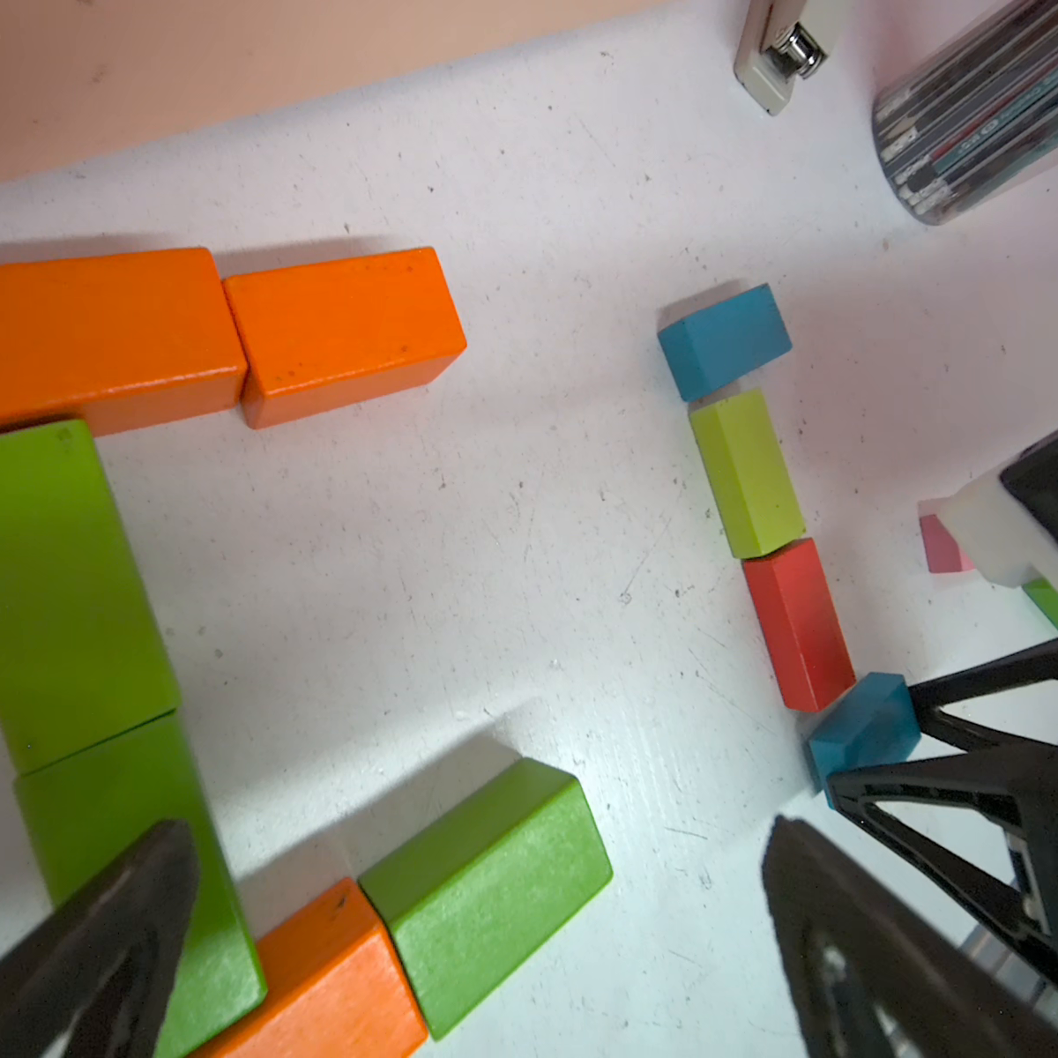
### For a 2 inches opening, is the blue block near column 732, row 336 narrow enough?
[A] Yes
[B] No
A

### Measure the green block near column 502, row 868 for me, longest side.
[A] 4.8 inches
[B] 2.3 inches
B

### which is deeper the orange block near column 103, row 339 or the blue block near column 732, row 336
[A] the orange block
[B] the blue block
B

